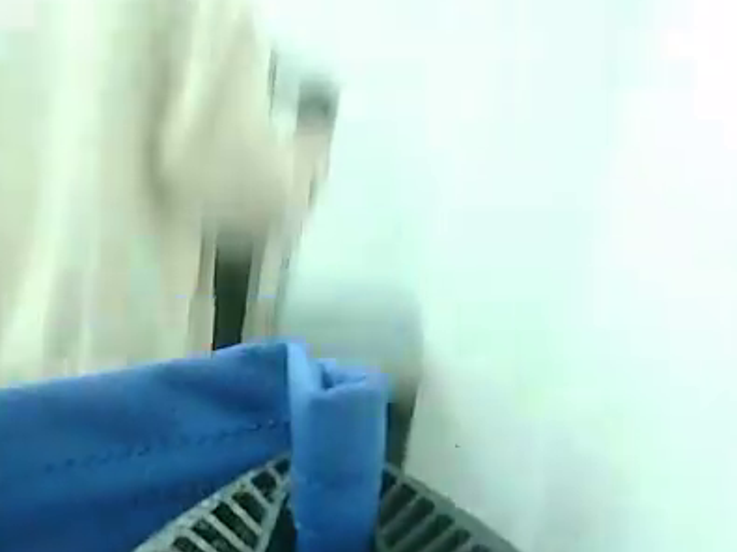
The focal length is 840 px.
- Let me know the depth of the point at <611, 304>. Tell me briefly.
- Relative to the camera, the point at <611, 304> sits at a depth of 49 in.
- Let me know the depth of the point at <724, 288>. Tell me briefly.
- Relative to the camera, the point at <724, 288> sits at a depth of 39 in.
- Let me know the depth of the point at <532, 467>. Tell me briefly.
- Relative to the camera, the point at <532, 467> sits at a depth of 57 in.
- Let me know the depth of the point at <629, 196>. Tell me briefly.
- Relative to the camera, the point at <629, 196> sits at a depth of 49 in.
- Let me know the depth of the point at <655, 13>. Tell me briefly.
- Relative to the camera, the point at <655, 13> sits at a depth of 49 in.
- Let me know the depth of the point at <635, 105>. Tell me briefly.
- Relative to the camera, the point at <635, 105> sits at a depth of 50 in.
